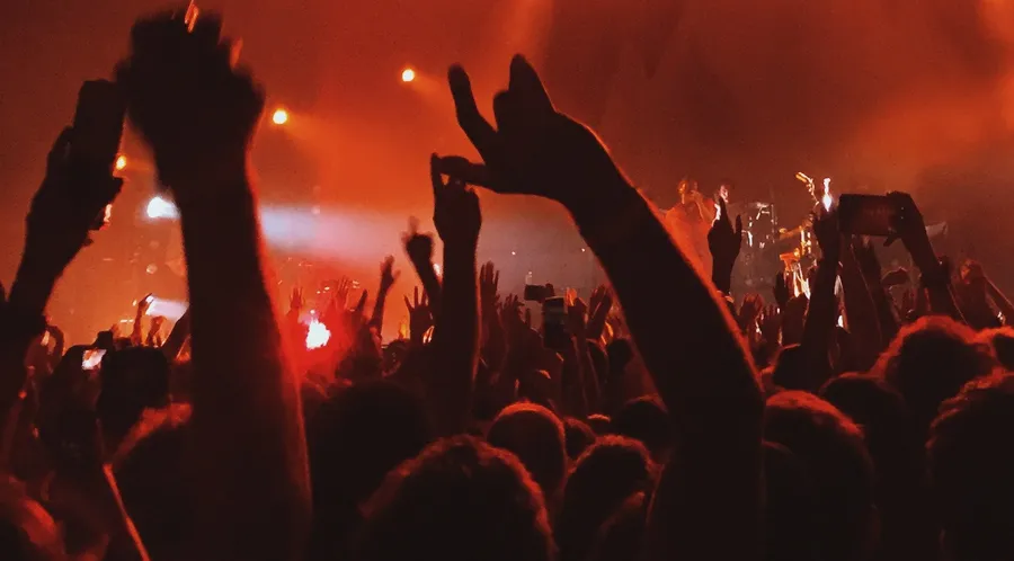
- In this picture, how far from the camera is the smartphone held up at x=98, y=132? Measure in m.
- Around 0.875 m.
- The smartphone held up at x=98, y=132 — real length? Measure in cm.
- Around 14.5 cm.
